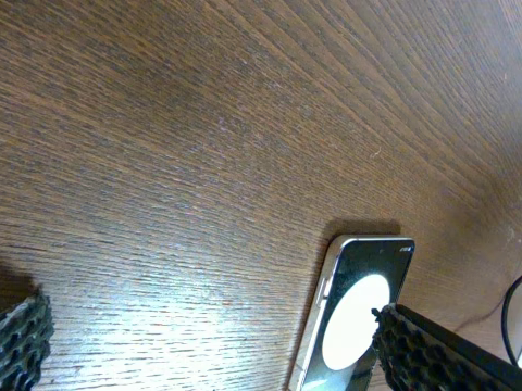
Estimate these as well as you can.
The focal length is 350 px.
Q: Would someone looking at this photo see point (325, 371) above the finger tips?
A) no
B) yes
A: A
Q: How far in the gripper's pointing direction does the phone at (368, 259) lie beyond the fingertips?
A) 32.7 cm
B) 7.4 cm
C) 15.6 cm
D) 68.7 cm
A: B
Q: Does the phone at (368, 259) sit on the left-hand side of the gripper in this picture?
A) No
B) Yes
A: A
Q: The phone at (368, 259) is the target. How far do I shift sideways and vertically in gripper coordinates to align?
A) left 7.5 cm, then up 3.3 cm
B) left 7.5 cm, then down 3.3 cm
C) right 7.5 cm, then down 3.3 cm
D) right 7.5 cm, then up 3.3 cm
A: C
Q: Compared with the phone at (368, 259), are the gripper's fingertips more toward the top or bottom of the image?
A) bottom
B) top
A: A
